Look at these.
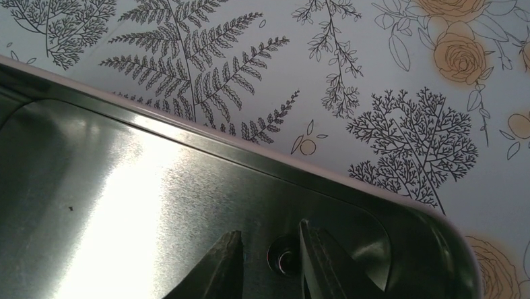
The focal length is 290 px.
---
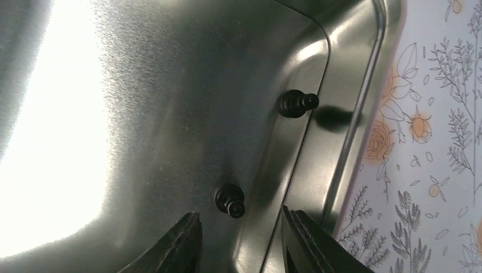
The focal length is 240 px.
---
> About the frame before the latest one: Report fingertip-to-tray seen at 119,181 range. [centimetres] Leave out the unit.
7.6
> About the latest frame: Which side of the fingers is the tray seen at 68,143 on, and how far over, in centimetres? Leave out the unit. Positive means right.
-8.8
